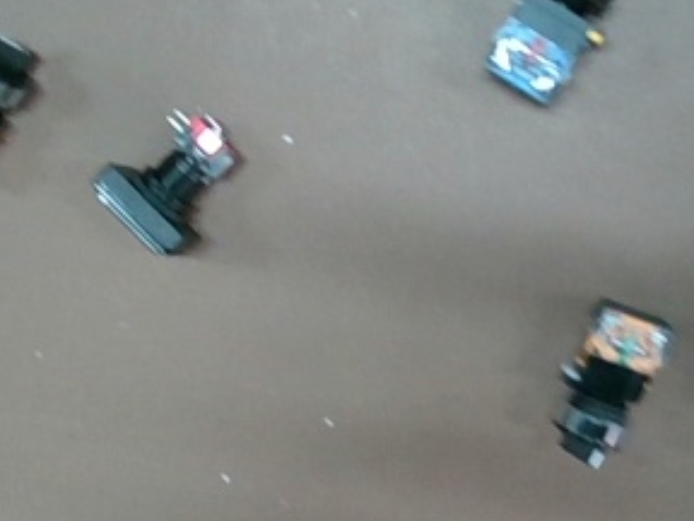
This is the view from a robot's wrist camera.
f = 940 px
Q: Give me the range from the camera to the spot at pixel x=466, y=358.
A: From the lens, the spot at pixel x=466, y=358 is about 18.5 inches away.
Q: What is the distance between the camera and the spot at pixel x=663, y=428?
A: From where the picture was taken, the spot at pixel x=663, y=428 is about 18.0 inches away.
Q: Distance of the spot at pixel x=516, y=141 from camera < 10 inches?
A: no
